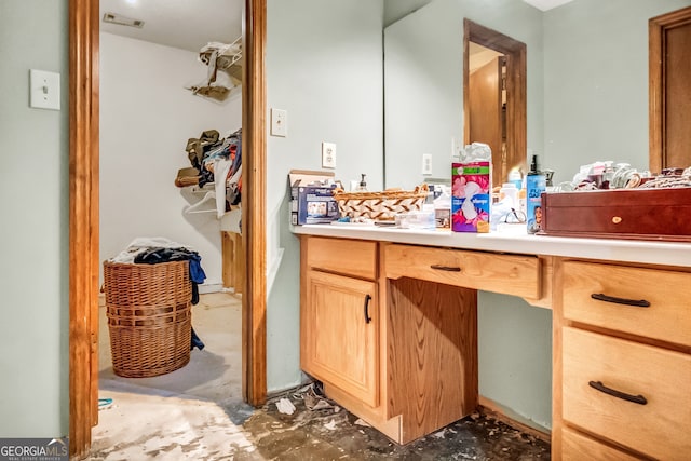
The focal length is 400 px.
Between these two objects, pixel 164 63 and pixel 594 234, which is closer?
pixel 594 234

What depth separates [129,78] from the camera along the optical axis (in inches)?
141

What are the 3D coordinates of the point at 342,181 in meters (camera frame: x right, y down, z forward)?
(-0.01, -0.24, 1.98)

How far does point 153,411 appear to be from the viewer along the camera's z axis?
1636 millimetres

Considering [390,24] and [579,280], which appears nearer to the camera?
[579,280]

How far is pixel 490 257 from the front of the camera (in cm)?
102

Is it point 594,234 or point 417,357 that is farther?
point 417,357

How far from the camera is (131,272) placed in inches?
78.5

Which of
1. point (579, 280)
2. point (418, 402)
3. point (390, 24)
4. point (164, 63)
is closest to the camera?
point (579, 280)

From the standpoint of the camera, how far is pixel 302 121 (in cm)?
182

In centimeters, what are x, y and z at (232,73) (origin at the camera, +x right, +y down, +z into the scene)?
(-97, -135, 341)

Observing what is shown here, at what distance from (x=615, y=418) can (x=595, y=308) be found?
22cm

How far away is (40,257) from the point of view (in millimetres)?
1262

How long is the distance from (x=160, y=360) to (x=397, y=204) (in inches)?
58.5

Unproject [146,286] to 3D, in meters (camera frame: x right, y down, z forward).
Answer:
(-1.01, 0.29, 2.01)

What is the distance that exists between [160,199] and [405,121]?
2.70 meters

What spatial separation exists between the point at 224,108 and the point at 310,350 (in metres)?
3.09

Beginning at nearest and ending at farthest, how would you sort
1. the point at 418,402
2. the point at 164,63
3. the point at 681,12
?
the point at 681,12 < the point at 418,402 < the point at 164,63

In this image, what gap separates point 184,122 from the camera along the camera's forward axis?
3.83 metres

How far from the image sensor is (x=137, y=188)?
143 inches

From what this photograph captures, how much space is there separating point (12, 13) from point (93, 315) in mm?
979

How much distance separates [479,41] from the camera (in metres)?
1.68

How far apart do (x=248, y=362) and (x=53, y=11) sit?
4.73 feet
